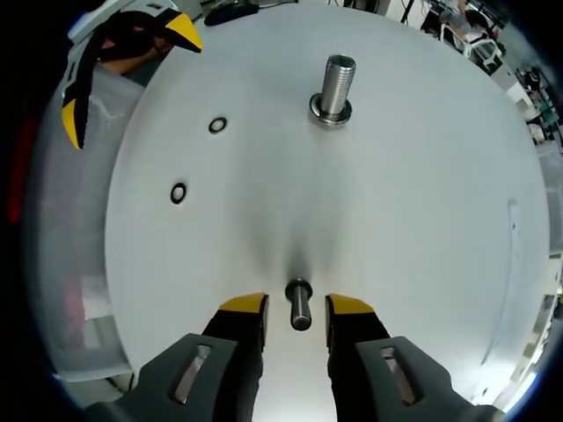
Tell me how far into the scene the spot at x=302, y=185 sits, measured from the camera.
5.6 in
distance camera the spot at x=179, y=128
6.2 in
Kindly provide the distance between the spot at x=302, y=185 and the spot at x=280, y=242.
1.8 in
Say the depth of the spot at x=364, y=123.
5.8 in
